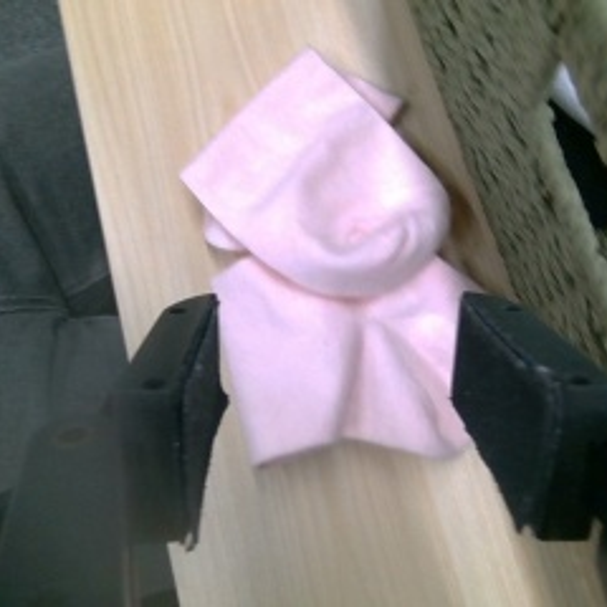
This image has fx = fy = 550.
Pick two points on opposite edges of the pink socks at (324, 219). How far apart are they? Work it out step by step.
True size ≈ 16.2 cm
Edge pixels: (290, 63), (374, 443)
Apparent size = sqrt((374 - 290)^2 + (443 - 63)^2) = 389 px
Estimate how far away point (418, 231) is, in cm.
21.0
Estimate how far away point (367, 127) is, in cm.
22.2
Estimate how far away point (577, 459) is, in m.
0.072
